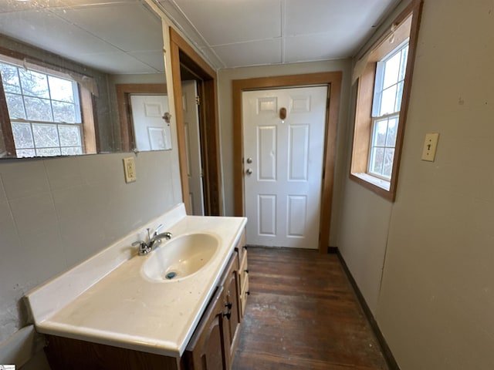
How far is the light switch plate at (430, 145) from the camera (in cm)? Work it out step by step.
Edge pixels: (433, 132), (427, 161)
Actual span ~ 13.4 cm
Span in the image = sqrt((433 - 427)**2 + (161 - 132)**2) = 30 px
Focal length ~ 200 px
Depth = focal length * actual span / span in the image = 200 * 13.4 / 30 = 89.3 cm
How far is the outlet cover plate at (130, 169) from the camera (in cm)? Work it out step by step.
Edge pixels: (128, 157), (131, 182)
Actual span ~ 12.7 cm
Span in the image = sqrt((131 - 128)**2 + (182 - 157)**2) = 25 px
Depth = focal length * actual span / span in the image = 200 * 12.7 / 25 = 101.6 cm
